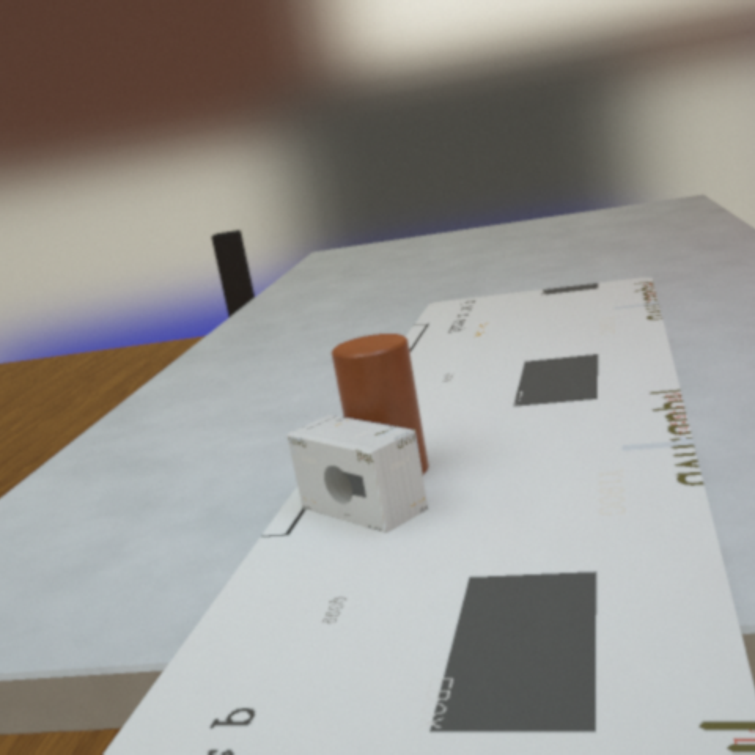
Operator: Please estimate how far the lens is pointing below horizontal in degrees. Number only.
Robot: 16
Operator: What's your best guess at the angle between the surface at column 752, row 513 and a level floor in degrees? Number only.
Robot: 0
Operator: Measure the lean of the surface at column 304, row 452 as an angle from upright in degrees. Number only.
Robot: 0
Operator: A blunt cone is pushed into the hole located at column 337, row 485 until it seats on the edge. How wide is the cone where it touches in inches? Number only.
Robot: 0.8
